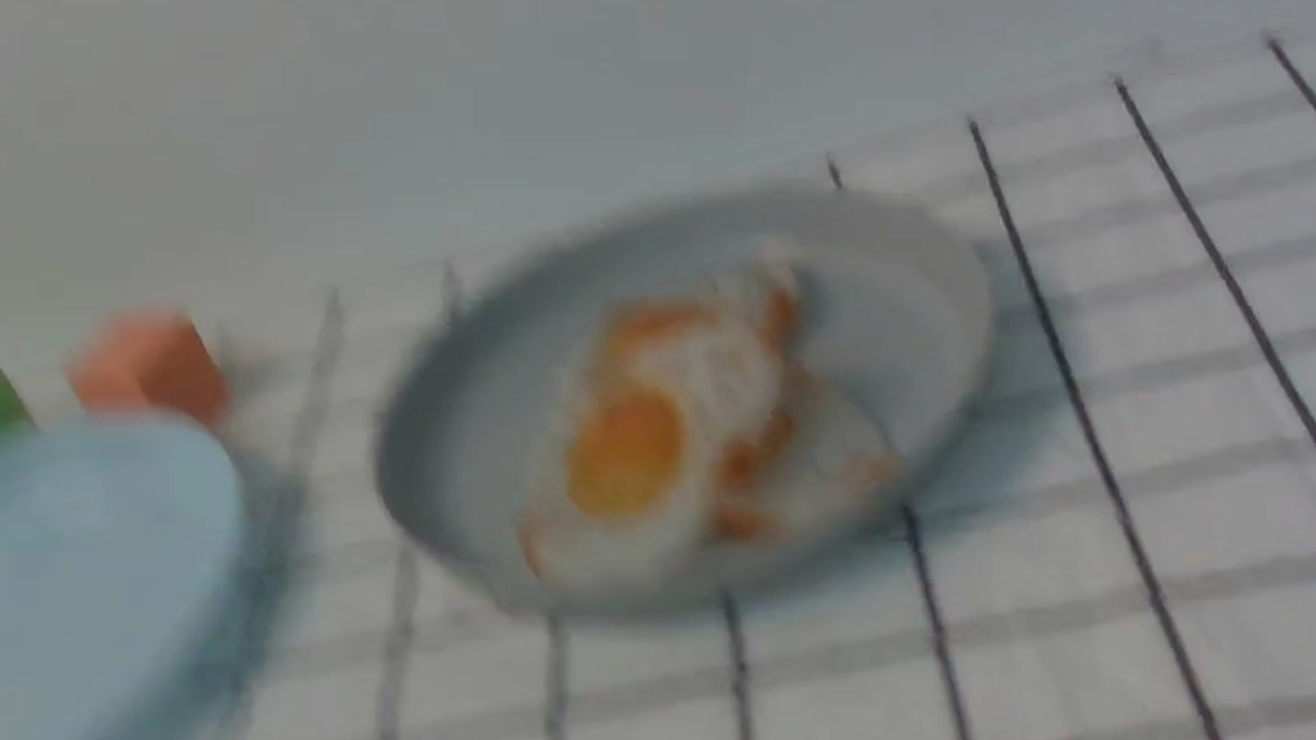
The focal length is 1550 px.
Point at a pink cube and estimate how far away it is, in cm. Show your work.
Position in the image: (146, 368)
Edges: (81, 353), (222, 372)
Size in pixels = sqrt((222 - 81)^2 + (372 - 353)^2) = 142 px
Actual size ≈ 5.1 cm
Distance = focal length * actual size / size in pixels = 1550 * 5.1 / 142 = 55.7 cm
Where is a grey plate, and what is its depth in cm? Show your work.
Position in the image: (898, 299)
Edges: (403, 529), (984, 273)
Size in pixels = sqrt((984 - 403)^2 + (529 - 273)^2) = 635 px
Actual size ≈ 18.4 cm
Distance = focal length * actual size / size in pixels = 1550 * 18.4 / 635 = 44.9 cm
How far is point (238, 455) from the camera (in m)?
0.551
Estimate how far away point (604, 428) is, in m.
0.447
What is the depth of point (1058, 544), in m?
0.379
